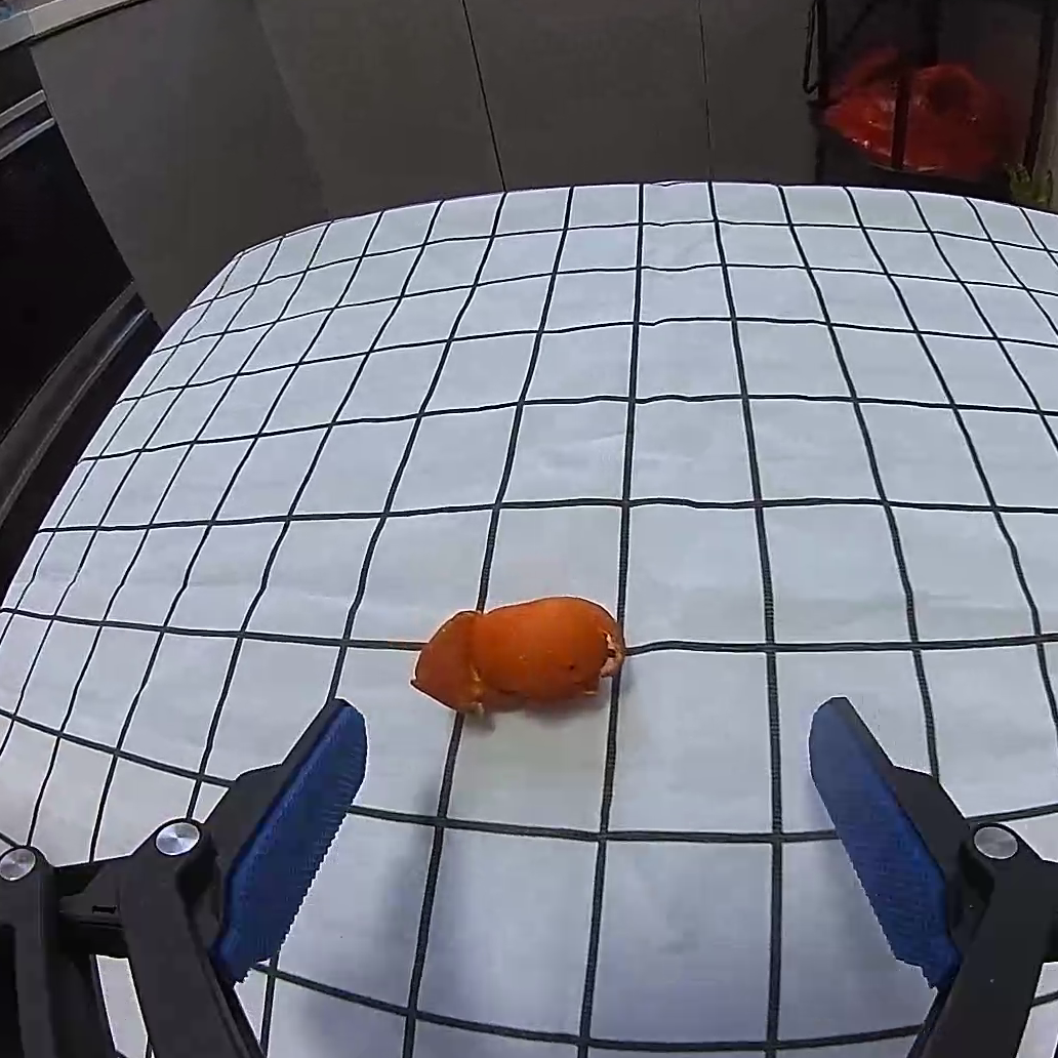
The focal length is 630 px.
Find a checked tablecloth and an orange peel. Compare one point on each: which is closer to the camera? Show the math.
Checked tablecloth: at (789, 429), depth: about 19.6 cm
Orange peel: at (520, 653), depth: about 13.9 cm
Compare the depths: 13.9 < 19.6
Closer to the camera: orange peel
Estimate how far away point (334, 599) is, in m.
0.181
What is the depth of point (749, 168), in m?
0.885
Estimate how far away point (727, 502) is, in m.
0.182
